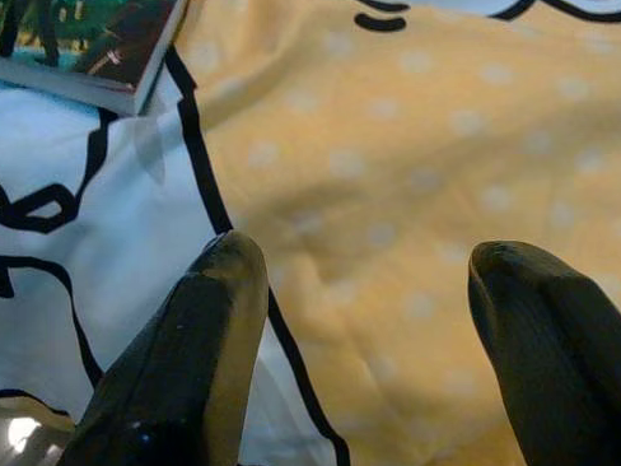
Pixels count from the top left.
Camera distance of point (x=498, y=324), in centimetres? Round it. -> 9 centimetres
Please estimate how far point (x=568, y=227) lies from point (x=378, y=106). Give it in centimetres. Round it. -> 8 centimetres
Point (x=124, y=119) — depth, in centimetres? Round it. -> 18 centimetres
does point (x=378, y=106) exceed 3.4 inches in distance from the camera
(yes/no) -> yes
